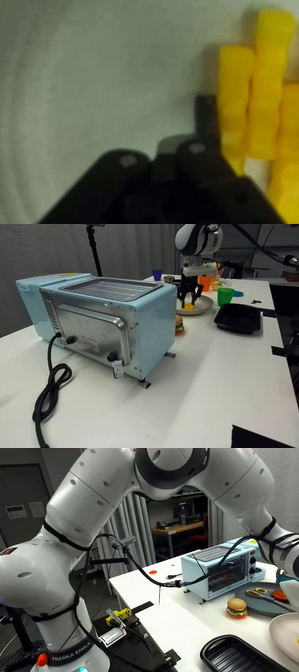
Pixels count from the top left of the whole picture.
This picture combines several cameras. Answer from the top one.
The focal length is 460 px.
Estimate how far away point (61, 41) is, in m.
0.164
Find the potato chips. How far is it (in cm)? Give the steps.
Pixel: (269, 89)
Endpoints: (254, 157), (278, 10)
Apparent span = √((278 - 254)² + (157 - 10)²) = 149 px
Physical span ≈ 5.3 cm
Depth = focal length · physical span / apparent span = 460 · 5.3 / 149 = 16.4 cm
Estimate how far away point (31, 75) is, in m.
0.167
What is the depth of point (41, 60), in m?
0.165
